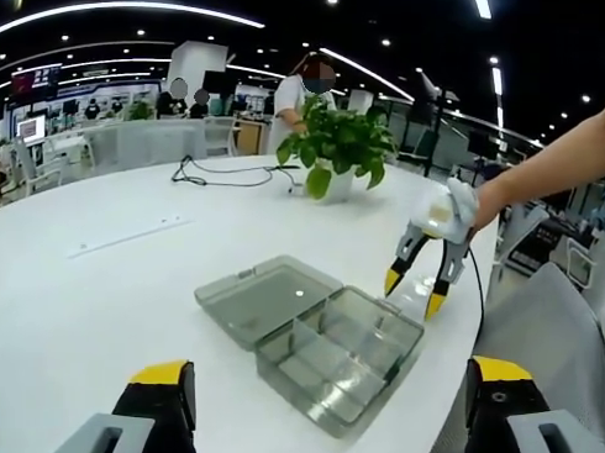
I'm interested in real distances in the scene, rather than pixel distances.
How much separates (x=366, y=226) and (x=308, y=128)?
0.338 metres

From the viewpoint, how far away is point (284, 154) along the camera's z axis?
0.705 m

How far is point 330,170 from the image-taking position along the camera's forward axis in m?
0.699

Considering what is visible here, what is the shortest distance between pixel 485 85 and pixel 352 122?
16.248 ft

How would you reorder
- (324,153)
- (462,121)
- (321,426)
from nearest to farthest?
(321,426) < (324,153) < (462,121)

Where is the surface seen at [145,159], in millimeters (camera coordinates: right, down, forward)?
(-694, -303, 968)

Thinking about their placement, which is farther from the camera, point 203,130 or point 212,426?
point 203,130

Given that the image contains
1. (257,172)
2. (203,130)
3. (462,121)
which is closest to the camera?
(257,172)

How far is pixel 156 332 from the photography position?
0.255 m

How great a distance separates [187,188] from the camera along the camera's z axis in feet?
2.396

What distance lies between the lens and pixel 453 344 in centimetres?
29.3

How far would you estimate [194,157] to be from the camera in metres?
1.174

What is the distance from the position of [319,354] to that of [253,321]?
83mm

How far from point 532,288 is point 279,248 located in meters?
0.446

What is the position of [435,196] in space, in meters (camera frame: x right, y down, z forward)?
(0.155, -0.038, 0.277)

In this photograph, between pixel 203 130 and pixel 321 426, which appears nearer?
pixel 321 426

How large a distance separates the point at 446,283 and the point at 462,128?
5.629 metres

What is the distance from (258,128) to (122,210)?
14.085 feet

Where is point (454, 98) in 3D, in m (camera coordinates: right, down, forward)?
(3.099, -2.808, 4.314)

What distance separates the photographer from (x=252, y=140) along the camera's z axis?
14.820ft

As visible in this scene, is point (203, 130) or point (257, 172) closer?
point (257, 172)

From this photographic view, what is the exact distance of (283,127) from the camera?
1.746 m

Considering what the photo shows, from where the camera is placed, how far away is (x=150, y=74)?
4.481 metres
